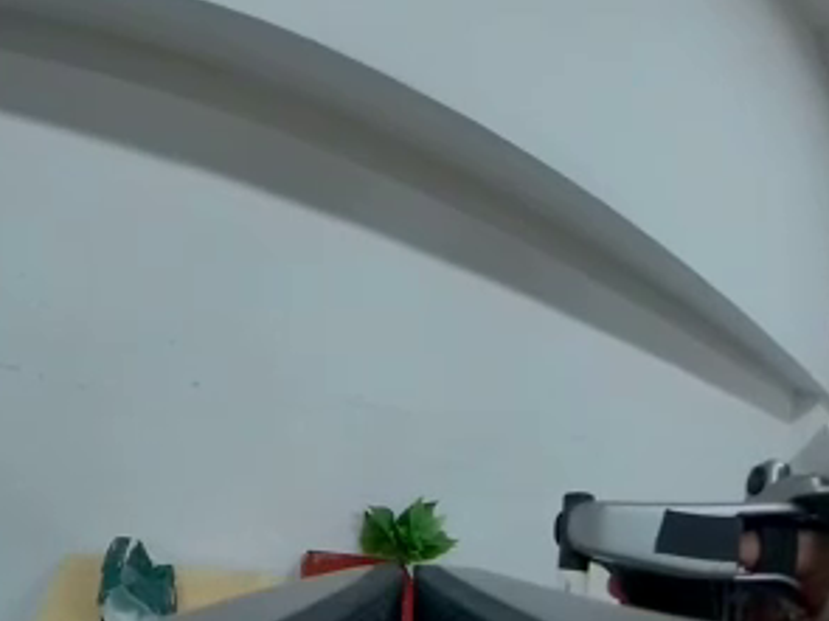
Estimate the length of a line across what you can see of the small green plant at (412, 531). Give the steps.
Physical span ≈ 15.5 cm
Opposite edges: (359, 539), (443, 528)
Span in pixels = √((443 − 359)² + (539 − 528)²) = 85 px
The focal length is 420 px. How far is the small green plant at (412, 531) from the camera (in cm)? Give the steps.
Depth = focal length × physical span ÷ span in pixels = 420 × 15.5 ÷ 85 = 76.6 cm
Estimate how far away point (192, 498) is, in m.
0.593
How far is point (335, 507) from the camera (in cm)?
69.2
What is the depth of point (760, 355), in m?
1.220
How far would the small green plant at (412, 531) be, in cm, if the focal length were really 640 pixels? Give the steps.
Depth = focal length × physical span ÷ span in pixels = 640 × 15.5 ÷ 85 = 116.7 cm
